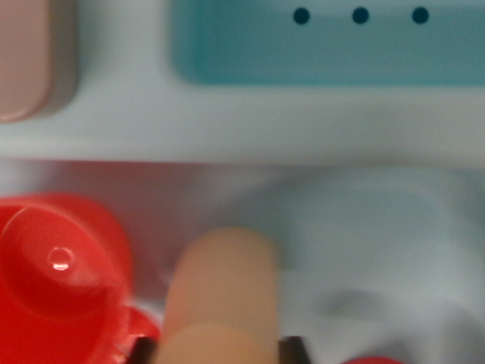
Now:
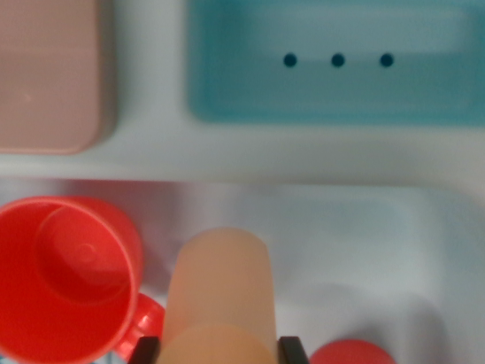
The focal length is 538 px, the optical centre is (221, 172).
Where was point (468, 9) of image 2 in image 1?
out of view
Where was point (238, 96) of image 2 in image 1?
[238, 62]
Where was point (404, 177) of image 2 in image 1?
[455, 153]
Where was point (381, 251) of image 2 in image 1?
[410, 250]
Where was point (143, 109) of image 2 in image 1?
[115, 68]
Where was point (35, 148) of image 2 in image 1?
out of view
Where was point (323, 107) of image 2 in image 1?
[342, 75]
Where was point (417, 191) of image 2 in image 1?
[454, 178]
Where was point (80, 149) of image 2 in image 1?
[27, 117]
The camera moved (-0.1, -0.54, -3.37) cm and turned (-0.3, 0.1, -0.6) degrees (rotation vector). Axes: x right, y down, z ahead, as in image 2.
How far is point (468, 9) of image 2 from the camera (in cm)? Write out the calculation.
In image 1: out of view, so can't triangulate
Depth by eye ~ 17.1 cm
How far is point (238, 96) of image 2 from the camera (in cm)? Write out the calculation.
In image 1: (238, 62)
Lens distortion: small
Corrected for the turn = (238, 62) rotated by (0.3, -0.1, 0.6) degrees = (238, 59)
Disparity in y = 59 - 96 = -37 px
Pixels from centre = 59 - 172 = -113 px
Depth = (focal length * move down - pixels from centre * move ahead) / disparity = (538 * (-0.54) - (-113) * (-3.37)) / (-37) = (-290.52 - 380.81) / (-37) = -671.33 / (-37) = 18.1 cm
